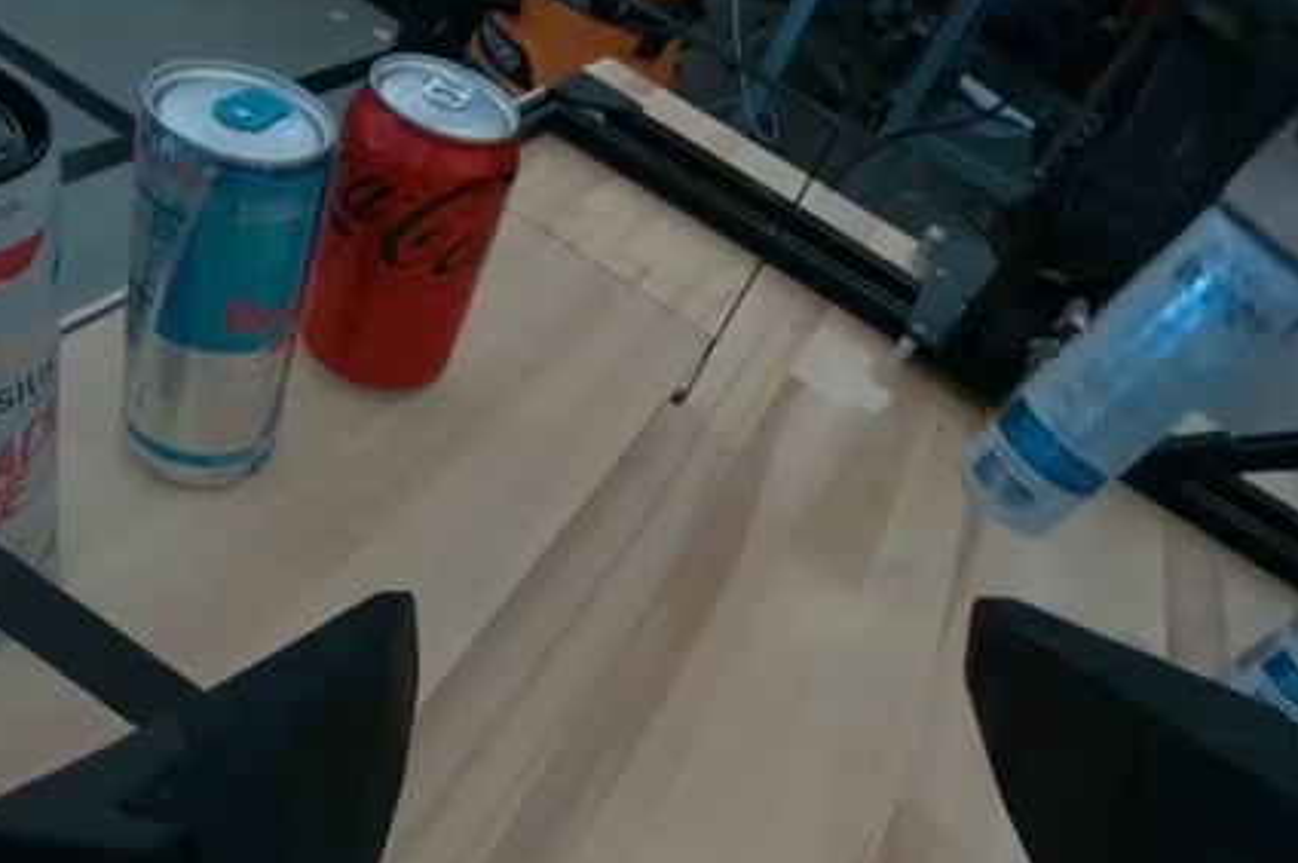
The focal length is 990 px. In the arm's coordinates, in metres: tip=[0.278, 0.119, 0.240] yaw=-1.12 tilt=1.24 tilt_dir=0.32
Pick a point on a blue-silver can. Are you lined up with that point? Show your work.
Blue-silver can: at (234, 136)
Going straight down, the gripper lands: below the image
Offset right in the image ≈ -0.103 m
Offset up in the image ≈ 0.195 m
Image right, in the arm's axes = (cos(yaw), sin(yaw)) = (cos(-1.12), sin(-1.12)) = (0.436, -0.900)
Image up, in the arm's axes = (-sin(yaw), cos(yaw)) = (0.900, 0.436)
Move = offset right × image right + offset up × image up = -0.103 × (0.436, -0.900) + 0.195 × (0.900, 0.436) = (0.131, 0.178) m
Target = tip + move = (0.278, 0.119) + (0.131, 0.178) = (0.409, 0.297) m
Distance to move = √(0.131² + 0.178²) = 0.221 m
Lined up (within 0.02 m)? 0.221 ≥ 0.02, so no
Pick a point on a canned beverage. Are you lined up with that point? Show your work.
Canned beverage: at (417, 203)
Going straight down, the gripper lands: below the image
Offset right in the image ≈ -0.054 m
Offset up in the image ≈ 0.257 m
Image right, in the arm's axes = (cos(yaw), sin(yaw)) = (cos(-1.12), sin(-1.12)) = (0.436, -0.900)
Image up, in the arm's axes = (-sin(yaw), cos(yaw)) = (0.900, 0.436)
Move = offset right × image right + offset up × image up = -0.054 × (0.436, -0.900) + 0.257 × (0.900, 0.436) = (0.208, 0.161) m
Target = tip + move = (0.278, 0.119) + (0.208, 0.161) = (0.486, 0.280) m
Distance to move = √(0.208² + 0.161²) = 0.263 m
Lined up (within 0.02 m)? 0.263 ≥ 0.02, so no
